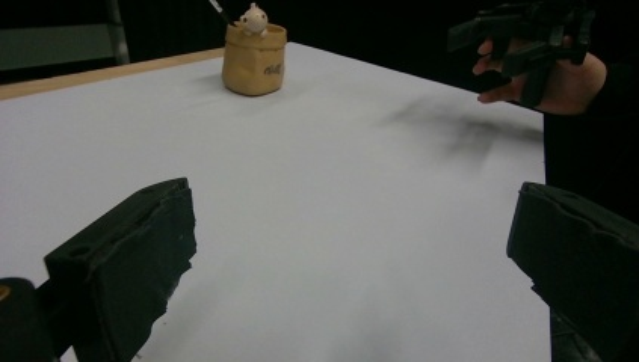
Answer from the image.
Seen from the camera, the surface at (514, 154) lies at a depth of 39cm.
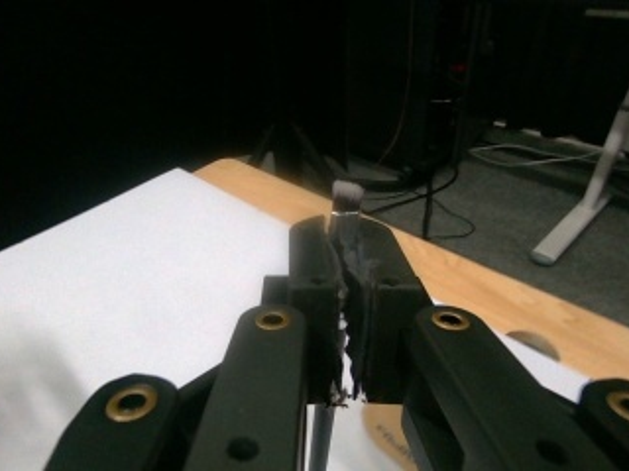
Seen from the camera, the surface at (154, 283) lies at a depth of 47cm.
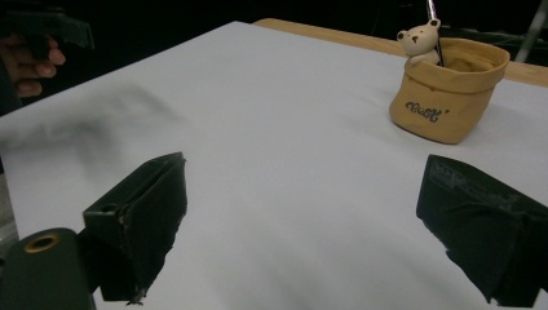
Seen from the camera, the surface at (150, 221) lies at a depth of 7cm.
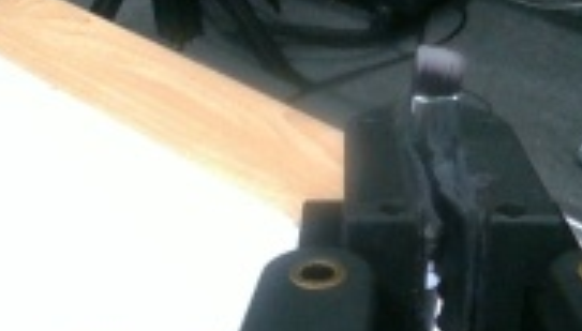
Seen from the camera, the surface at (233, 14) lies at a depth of 151cm.
